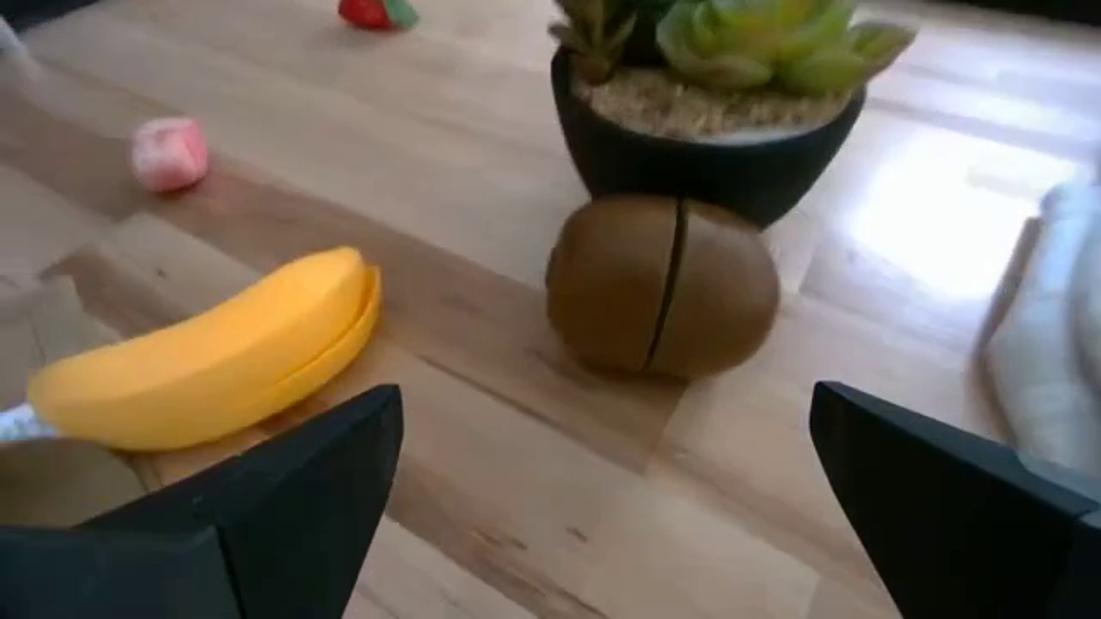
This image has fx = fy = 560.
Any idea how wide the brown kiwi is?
Around 6.3 centimeters across.

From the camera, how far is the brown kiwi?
14.3 centimeters, roughly.

